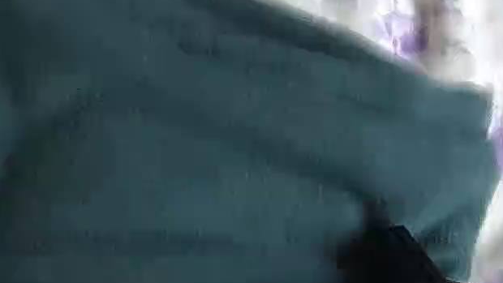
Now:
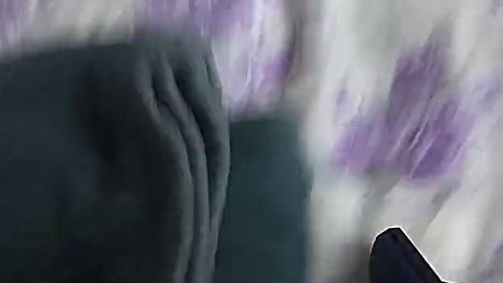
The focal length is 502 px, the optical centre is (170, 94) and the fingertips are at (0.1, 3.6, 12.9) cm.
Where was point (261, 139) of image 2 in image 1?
[457, 114]
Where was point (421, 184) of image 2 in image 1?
out of view
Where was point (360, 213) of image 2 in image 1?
out of view
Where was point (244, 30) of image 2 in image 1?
out of view
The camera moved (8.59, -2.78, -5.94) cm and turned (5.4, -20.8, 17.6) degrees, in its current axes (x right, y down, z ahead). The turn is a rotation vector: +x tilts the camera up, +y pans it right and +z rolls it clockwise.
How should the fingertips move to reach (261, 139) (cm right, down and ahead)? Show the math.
Match in image 1: (457, 114)
Lens distortion: significant, but it mostly cancels in the depth
With the camera's turn undone = (457, 114) rotated by (-5.4, 20.8, -17.6) degrees = (774, 22)
Disparity in x = 774 − 261 = 513 px
Pixels from centre = 774 − 170 = 604 px
Depth = (focal length × move right − pixels from centre × move ahead) / disparity = (502 × 8.59 − 604 × (-5.94)) / 513 = (4312.18 − (-3587.76)) / 513 = 7899.94 / 513 = 15.4 cm
Right of the camera = (x − centre x) × depth / focal length = (261 − 170) × 15.4 / 502 = 2.8 cm
Down from the camera = (y − centre y) × depth / focal length = (139 − 94) × 15.4 / 502 = 1.4 cm
Offset = (right, down, depth) − fingertips = (2.8, 1.4, 15.4) − (0.1, 3.6, 12.9) = (2.7, -2.2, 2.5) cm
Between the fingers? no
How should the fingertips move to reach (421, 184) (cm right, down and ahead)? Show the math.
Match in image 1: out of view, so can't triangulate
Depth ≈ 12.1 cm
Right of the camera ≈ 6.7 cm
Down from the camera ≈ 2.4 cm
Offset = (right, down, depth) − fingertips = (6.7, 2.4, 12.1) − (0.1, 3.6, 12.9) = (6.6, -1.2, -0.8) cm
Between the fingers? no
